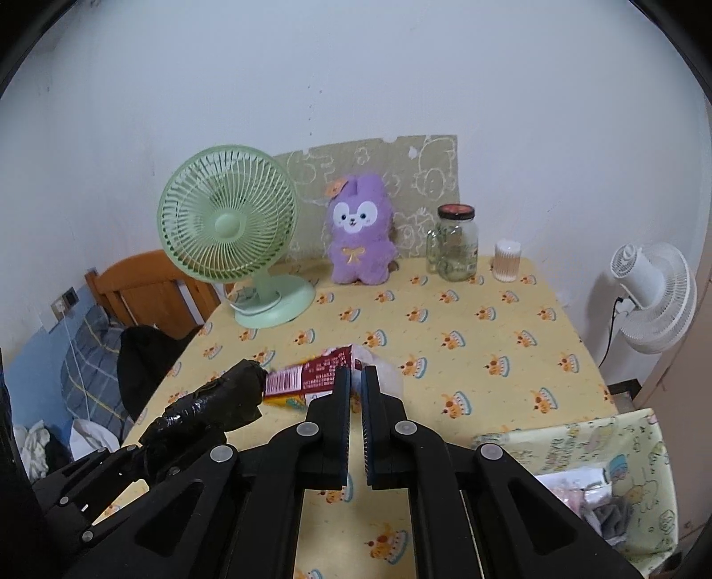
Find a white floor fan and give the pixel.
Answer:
(654, 294)

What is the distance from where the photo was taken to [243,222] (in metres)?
0.348

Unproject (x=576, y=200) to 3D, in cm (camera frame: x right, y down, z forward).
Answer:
(53.4, -25.2, 45.8)

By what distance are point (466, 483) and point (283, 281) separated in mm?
552

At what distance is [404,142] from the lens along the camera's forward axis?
1.585 feet

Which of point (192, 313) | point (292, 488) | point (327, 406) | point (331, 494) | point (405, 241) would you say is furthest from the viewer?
point (192, 313)

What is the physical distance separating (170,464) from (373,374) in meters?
0.120

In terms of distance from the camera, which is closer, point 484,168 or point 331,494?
point 331,494

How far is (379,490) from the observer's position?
22.7 cm

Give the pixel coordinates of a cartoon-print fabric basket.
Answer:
[579, 446]

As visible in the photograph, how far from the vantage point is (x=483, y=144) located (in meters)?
0.453

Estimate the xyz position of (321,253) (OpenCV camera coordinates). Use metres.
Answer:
(-0.078, -0.127, 0.658)

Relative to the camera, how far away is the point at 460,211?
446 mm

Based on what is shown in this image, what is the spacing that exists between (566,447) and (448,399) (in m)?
0.166

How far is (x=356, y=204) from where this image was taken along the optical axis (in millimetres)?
511

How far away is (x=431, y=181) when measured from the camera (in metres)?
0.522

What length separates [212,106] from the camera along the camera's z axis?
461mm

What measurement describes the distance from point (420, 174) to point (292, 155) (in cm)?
28.0

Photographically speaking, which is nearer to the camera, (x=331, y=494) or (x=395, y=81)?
(x=331, y=494)
